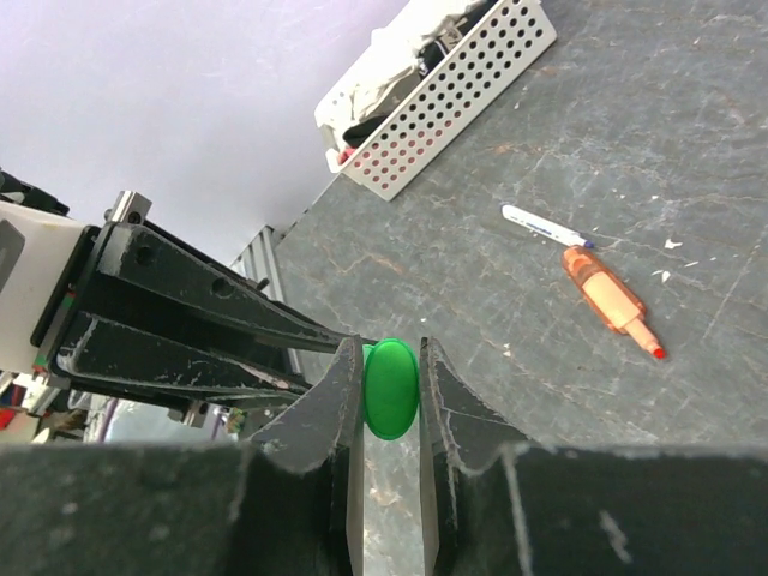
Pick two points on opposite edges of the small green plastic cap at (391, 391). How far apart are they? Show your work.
Physical size ≈ 2.6 cm
Endpoints: (391, 339), (391, 439)
Size in the image = 439 - 339 = 100 px
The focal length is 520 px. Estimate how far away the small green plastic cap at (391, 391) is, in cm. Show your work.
Distance = focal length * physical size / size in the image = 520 * 2.6 / 100 = 13.5 cm
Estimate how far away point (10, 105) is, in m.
0.677
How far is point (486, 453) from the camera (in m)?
0.074
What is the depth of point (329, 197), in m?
0.773
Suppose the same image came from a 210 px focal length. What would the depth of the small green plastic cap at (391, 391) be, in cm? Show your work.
Distance = focal length * physical size / size in the image = 210 * 2.6 / 100 = 5.5 cm
